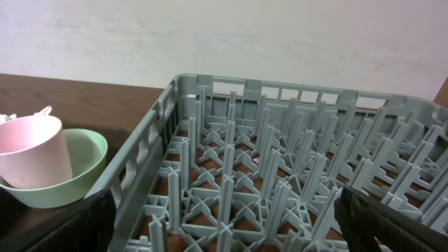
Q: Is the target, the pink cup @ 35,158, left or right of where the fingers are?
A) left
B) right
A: A
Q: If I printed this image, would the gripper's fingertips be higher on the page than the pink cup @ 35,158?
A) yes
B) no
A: B
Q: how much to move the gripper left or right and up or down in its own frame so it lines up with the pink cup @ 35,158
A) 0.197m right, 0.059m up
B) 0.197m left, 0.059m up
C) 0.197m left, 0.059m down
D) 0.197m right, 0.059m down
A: C
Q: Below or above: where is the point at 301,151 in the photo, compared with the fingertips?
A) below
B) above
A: B
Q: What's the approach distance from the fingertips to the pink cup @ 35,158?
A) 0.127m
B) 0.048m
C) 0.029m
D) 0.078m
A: A
